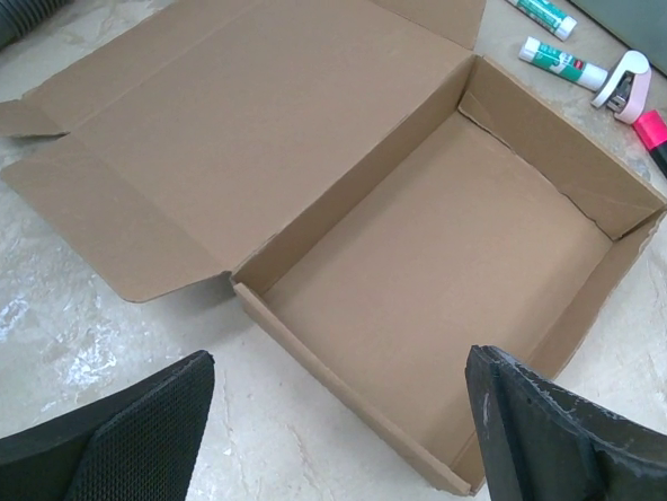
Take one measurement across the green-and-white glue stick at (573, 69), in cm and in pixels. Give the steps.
Actual size ≈ 8.3 cm
Edges: (523, 46), (604, 83)
Size in the image = √((604 − 523)² + (83 − 46)²) = 89 px
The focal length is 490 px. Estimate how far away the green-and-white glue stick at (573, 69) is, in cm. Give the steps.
Depth = focal length × actual size ÷ size in the image = 490 × 8.3 ÷ 89 = 45.7 cm
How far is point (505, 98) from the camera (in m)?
0.39
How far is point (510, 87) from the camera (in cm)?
37.5
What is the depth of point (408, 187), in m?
0.39
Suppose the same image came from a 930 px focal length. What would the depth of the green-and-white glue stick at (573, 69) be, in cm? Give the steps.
Depth = focal length × actual size ÷ size in the image = 930 × 8.3 ÷ 89 = 86.7 cm
